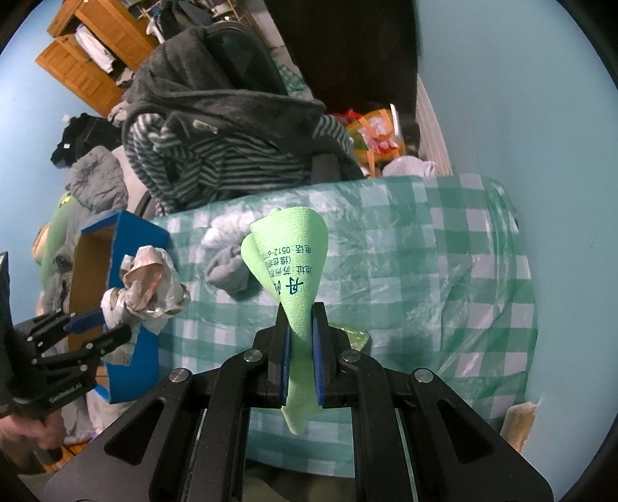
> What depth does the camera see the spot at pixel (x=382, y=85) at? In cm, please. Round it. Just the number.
78
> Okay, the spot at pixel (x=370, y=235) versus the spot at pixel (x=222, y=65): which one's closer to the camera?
spot at pixel (x=370, y=235)
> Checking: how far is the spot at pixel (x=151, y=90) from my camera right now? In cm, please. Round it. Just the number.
36
